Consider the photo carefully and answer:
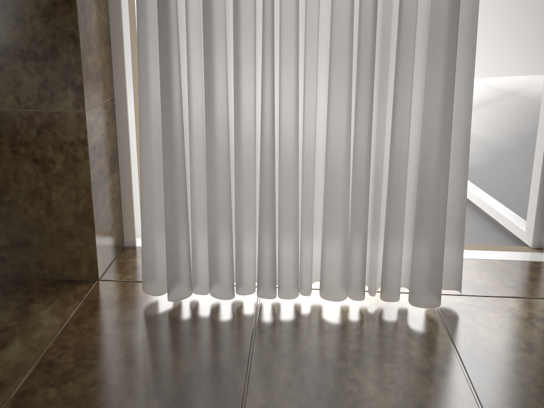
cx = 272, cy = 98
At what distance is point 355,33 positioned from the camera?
795 mm

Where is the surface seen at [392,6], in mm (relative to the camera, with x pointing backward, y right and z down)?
(-766, 202, -154)

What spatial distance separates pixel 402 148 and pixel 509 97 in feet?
1.81

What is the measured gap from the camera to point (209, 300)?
0.88 m

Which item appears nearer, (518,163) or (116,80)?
(116,80)

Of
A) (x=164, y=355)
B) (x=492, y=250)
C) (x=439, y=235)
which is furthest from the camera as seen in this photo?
(x=492, y=250)

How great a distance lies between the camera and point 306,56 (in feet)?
2.56

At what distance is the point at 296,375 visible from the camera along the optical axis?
0.70 meters

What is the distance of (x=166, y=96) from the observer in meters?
0.78

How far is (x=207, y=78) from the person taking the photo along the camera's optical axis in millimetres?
778

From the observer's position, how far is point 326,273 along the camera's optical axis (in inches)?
33.0

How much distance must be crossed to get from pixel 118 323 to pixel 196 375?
0.64 feet

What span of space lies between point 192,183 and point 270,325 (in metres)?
0.29

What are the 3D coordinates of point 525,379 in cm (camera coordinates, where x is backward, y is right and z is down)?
(-70, 39, 43)

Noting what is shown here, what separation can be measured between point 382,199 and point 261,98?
0.96 ft

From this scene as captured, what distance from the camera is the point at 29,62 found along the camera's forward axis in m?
0.86

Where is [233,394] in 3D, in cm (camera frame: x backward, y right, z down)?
(-67, -6, 43)

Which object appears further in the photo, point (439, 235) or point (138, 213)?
point (138, 213)

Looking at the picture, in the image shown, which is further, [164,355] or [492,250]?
[492,250]

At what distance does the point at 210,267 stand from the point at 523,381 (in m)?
0.53

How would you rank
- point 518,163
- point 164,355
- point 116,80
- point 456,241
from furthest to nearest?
point 518,163, point 116,80, point 456,241, point 164,355

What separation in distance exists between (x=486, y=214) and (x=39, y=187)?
1.15 metres

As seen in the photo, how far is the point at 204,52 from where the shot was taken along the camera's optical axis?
775 mm
